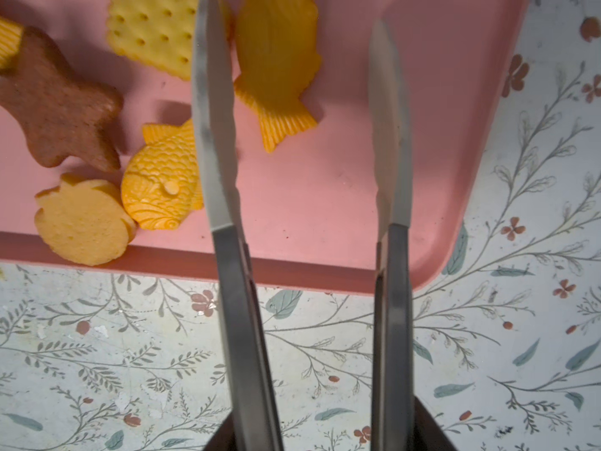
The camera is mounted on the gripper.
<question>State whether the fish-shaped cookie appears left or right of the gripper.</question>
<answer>left</answer>
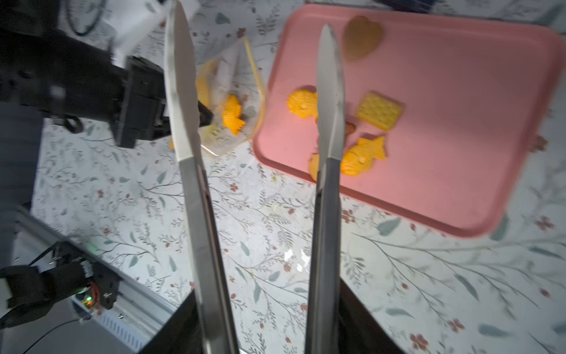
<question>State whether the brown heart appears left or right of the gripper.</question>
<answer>right</answer>
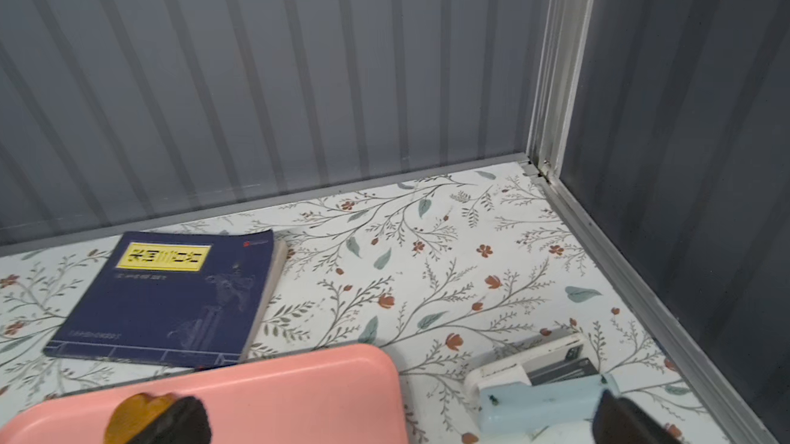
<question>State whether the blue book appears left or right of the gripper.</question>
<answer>left</answer>
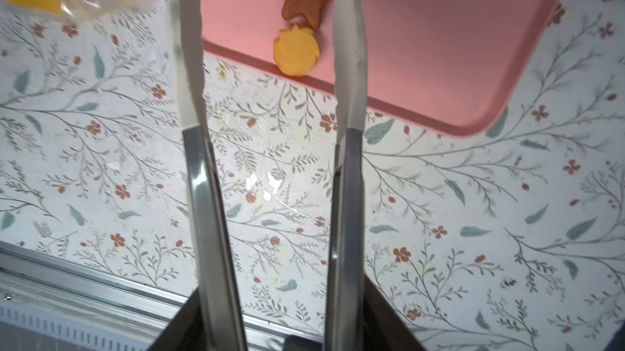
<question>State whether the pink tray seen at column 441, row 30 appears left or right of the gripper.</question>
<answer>right</answer>
